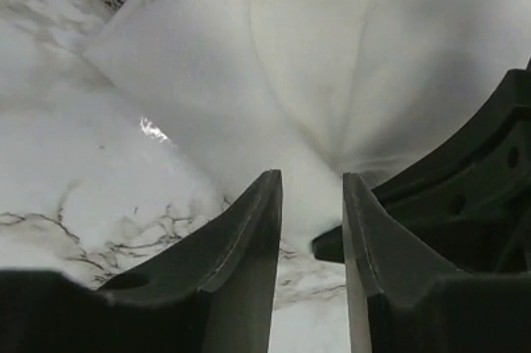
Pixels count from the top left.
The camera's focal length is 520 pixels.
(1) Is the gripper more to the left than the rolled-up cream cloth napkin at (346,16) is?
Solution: yes
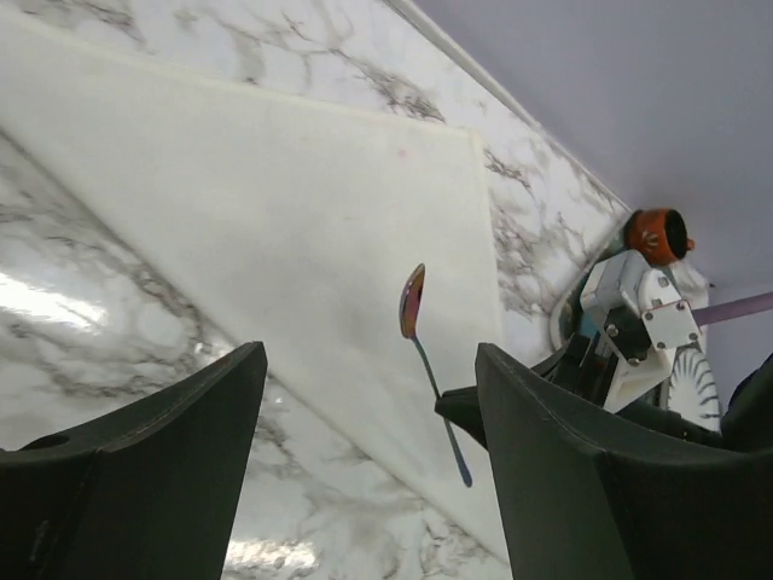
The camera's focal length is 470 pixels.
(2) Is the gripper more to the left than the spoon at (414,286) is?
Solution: yes
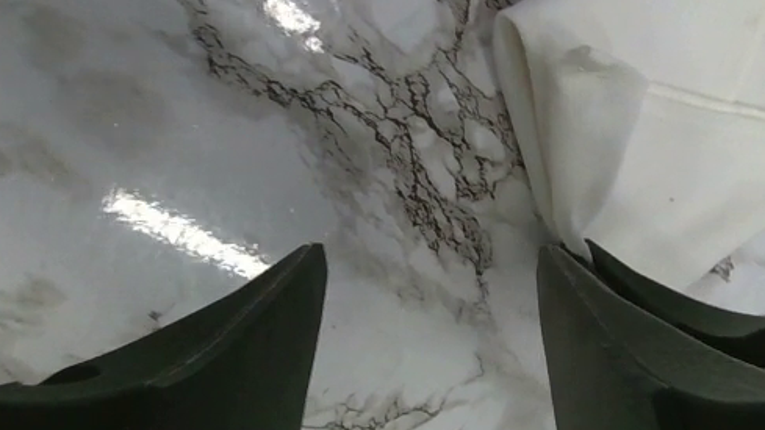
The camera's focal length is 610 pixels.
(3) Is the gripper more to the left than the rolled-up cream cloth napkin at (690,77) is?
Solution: yes
